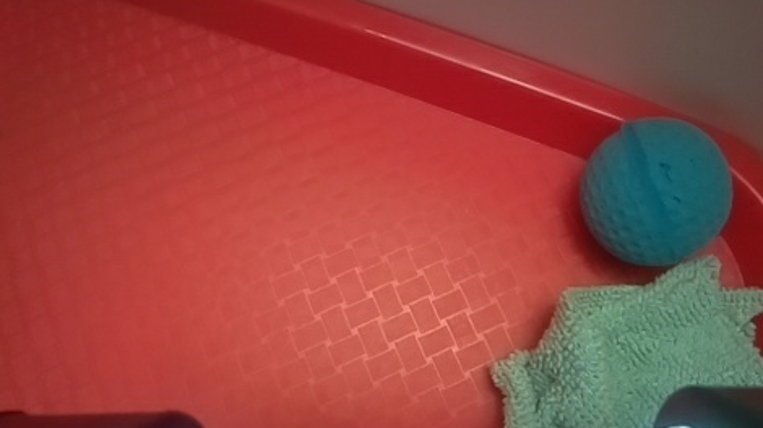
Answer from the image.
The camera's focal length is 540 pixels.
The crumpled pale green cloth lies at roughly 5 inches from the camera.
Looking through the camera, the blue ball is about 5 inches away.
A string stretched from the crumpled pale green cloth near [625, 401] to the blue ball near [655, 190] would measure 2 inches.
